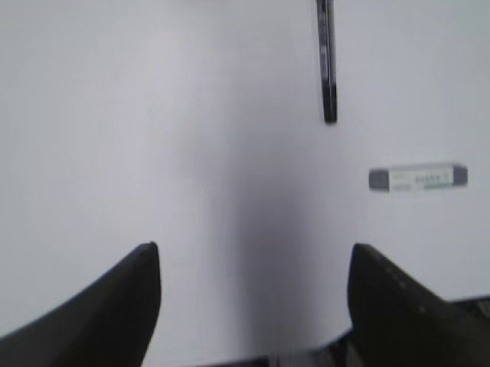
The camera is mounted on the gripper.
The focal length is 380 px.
Which side of the fingers is the eraser at 416,177 on, and how far over?
(A) left 11 centimeters (B) right 11 centimeters
B
From the wrist cam's point of view, where is the pen at 330,61 relative to the gripper's aim, horizontally and vertically?
(A) right 5 centimeters / down 5 centimeters (B) right 5 centimeters / up 5 centimeters (C) left 5 centimeters / down 5 centimeters (D) left 5 centimeters / up 5 centimeters
B
Give the along-axis distance from the fingertip plane to the pen at 330,61.
(A) 15 centimeters (B) 29 centimeters
A
In the direction the gripper is pointing, how far off is the eraser at 416,177?
(A) 14 centimeters (B) 24 centimeters
A
